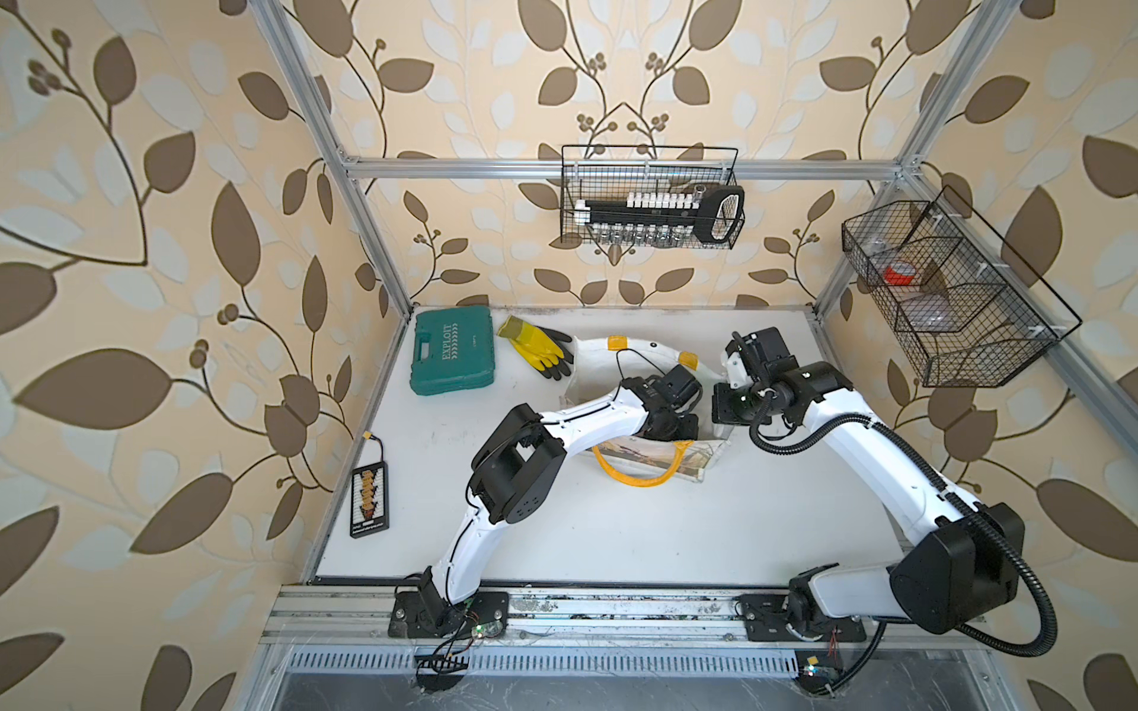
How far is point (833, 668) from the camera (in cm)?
71.2
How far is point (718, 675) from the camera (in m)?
0.70
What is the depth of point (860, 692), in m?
0.69
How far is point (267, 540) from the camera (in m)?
0.75
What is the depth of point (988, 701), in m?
0.68
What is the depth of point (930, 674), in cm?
69.9
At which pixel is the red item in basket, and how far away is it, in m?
(896, 274), 0.821 m
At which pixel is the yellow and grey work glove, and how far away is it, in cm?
(545, 348), 110.9 cm
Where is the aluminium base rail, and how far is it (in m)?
(305, 617), 0.766 m
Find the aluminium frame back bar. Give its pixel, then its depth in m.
(359, 170), 0.937 m
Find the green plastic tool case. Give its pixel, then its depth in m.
(452, 348), 1.075 m
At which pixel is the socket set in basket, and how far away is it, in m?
(713, 212), 0.850 m
